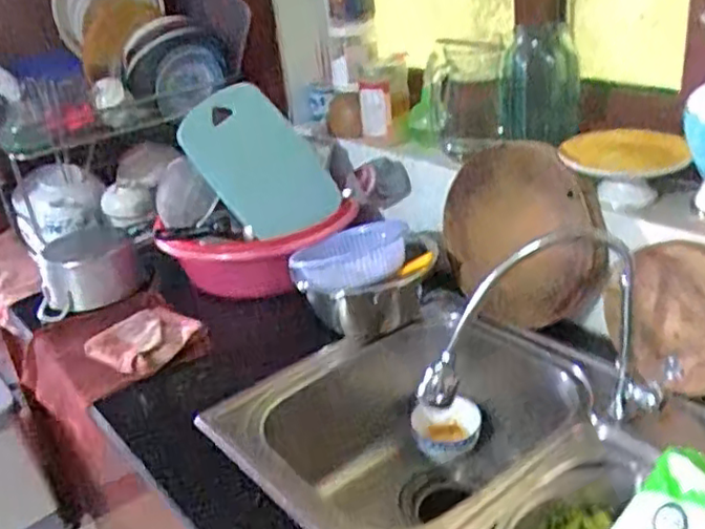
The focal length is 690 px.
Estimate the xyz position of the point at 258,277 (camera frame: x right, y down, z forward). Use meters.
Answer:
(-0.162, 0.023, 1.204)

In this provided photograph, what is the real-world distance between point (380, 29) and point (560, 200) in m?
0.510

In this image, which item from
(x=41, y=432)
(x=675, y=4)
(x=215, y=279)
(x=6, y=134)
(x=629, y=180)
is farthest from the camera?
(x=41, y=432)

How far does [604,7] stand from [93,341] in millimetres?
963

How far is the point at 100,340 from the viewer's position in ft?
3.767

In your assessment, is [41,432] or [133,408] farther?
[41,432]

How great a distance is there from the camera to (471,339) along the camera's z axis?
3.450 ft

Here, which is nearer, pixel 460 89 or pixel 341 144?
pixel 460 89

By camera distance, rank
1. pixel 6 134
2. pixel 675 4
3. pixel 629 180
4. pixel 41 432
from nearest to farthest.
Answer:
pixel 629 180
pixel 675 4
pixel 6 134
pixel 41 432

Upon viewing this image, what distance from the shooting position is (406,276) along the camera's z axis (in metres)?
1.030

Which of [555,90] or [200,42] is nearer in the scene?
[555,90]

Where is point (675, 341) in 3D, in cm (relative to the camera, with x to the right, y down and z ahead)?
(42.4, 10.1, 90.1)

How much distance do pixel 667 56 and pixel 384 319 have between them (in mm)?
596

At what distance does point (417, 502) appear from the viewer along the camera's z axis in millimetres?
1120

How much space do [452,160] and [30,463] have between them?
4.564 ft

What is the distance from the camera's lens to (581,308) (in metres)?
0.976

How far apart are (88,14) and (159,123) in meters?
0.241

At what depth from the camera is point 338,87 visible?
1.331 metres

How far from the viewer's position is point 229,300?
1.250 metres

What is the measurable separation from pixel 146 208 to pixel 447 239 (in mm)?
685

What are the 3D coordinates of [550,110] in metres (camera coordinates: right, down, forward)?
(0.287, -0.223, 0.999)

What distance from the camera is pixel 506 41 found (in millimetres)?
1031

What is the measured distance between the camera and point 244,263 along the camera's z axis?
1.188 m
